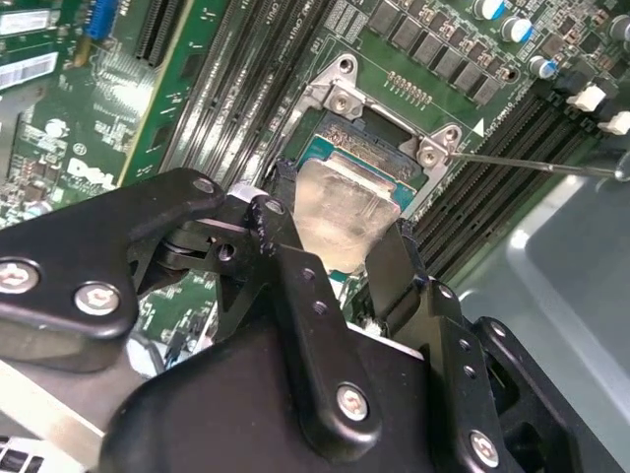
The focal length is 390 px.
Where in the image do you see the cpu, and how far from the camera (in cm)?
(340, 213), 14.7 cm

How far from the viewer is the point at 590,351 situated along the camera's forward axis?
0.147m

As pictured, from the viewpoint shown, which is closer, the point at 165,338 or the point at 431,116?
the point at 431,116

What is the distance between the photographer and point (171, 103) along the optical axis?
14.3cm

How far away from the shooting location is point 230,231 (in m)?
0.104

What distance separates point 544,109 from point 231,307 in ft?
0.505

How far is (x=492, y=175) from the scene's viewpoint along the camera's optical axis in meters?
0.182

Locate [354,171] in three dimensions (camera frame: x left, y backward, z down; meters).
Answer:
(-0.015, -0.143, -0.023)

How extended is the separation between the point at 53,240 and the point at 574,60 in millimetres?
188

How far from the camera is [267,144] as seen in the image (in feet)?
0.560

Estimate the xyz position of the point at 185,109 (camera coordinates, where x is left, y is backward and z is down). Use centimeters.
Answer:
(5.2, -15.9, -5.1)

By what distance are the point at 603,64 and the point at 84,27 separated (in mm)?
199

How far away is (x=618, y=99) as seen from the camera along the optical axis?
0.161m

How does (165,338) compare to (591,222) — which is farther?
(165,338)

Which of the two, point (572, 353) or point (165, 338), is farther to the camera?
point (165, 338)

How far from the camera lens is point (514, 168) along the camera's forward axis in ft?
0.595

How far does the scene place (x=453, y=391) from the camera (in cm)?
7.6

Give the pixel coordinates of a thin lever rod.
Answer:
(533, 164)

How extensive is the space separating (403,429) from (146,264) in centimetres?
6.5
